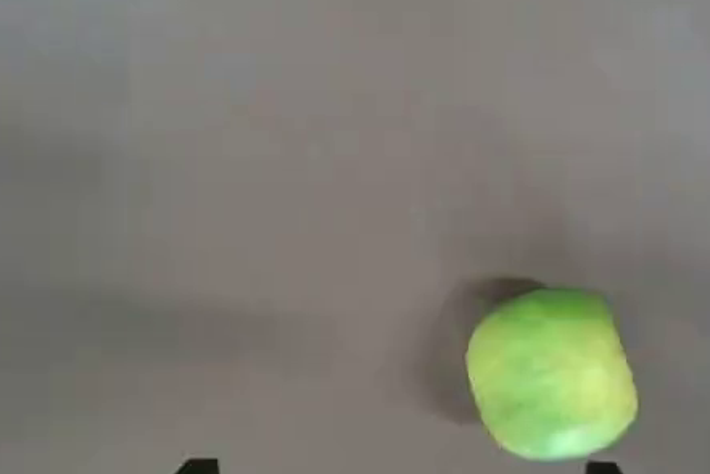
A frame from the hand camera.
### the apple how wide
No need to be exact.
Approximately 7 centimeters.

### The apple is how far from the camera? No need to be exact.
Maybe 27 centimeters.

